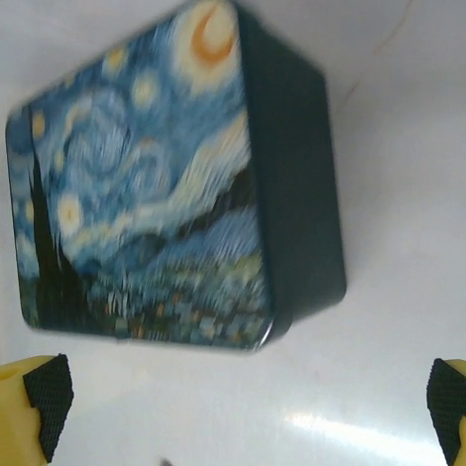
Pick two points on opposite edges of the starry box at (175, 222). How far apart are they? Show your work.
Physical span ≈ 12.4 cm
Edge pixels: (155, 25), (188, 342)
Span in pixels = √((188 - 155)² + (342 - 25)²) = 319 px
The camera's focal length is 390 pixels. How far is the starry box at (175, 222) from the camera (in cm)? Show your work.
Distance = focal length × physical span / span in pixels = 390 × 12.4 / 319 = 15.2 cm
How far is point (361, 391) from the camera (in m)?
0.187
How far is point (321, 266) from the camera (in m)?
0.164
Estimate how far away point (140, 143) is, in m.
0.160
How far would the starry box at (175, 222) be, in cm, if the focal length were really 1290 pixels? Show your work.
Distance = focal length × physical span / span in pixels = 1290 × 12.4 / 319 = 50.1 cm
